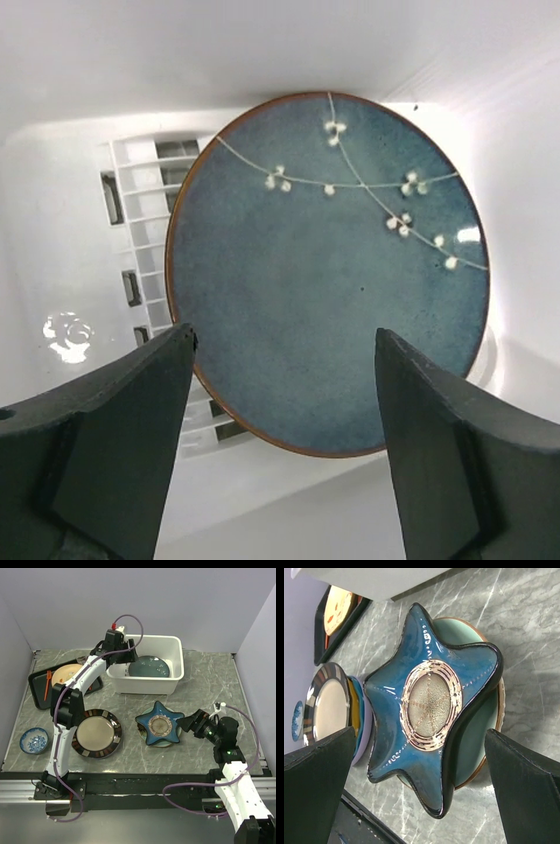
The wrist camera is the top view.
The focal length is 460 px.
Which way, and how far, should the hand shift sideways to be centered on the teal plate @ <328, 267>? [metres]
From here, 0.020 metres right.
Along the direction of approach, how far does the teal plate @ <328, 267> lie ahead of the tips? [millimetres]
It's 106 millimetres.
